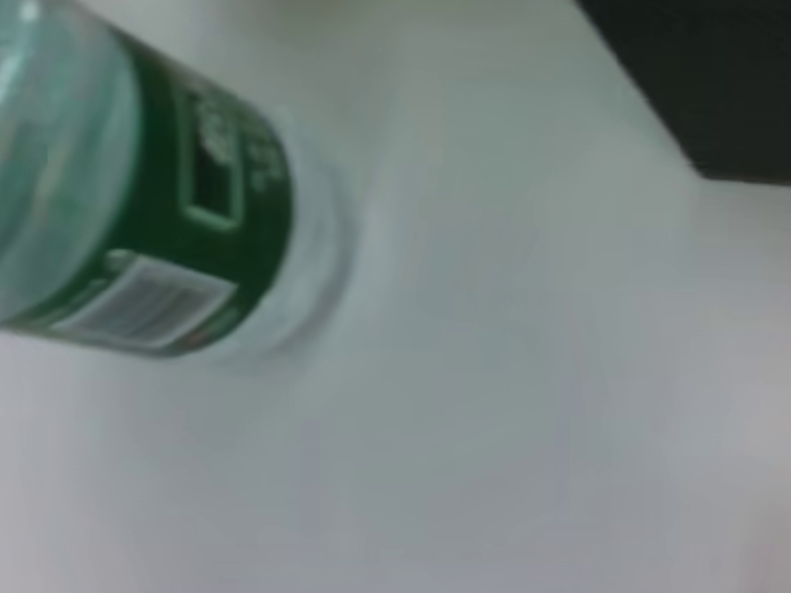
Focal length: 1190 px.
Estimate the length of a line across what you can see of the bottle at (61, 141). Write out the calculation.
Actual size: about 5.5 cm
Edge pixels: (29, 335), (84, 11)
Size in pixels = sqrt((84 - 29)^2 + (335 - 11)^2) = 329 px
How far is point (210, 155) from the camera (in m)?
0.22
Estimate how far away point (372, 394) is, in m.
0.25
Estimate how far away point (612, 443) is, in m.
0.23
